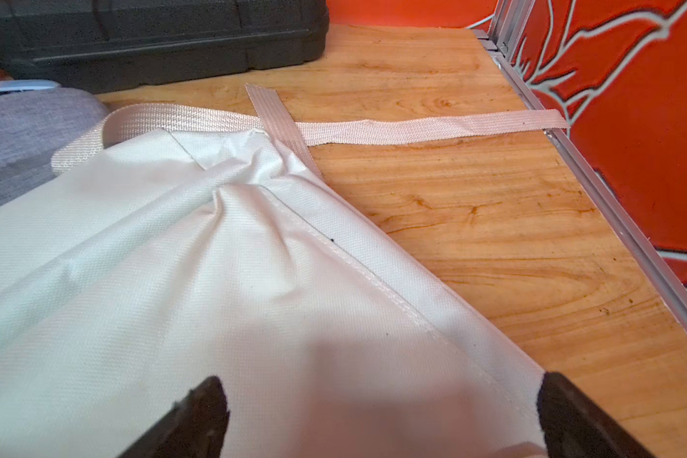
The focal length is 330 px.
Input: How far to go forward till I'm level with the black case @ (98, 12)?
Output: 200 mm.
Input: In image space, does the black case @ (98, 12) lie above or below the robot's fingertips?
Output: Above.
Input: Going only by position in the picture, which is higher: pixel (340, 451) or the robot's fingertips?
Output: The robot's fingertips.
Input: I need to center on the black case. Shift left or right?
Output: Left.
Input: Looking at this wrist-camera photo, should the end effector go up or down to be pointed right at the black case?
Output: Up.
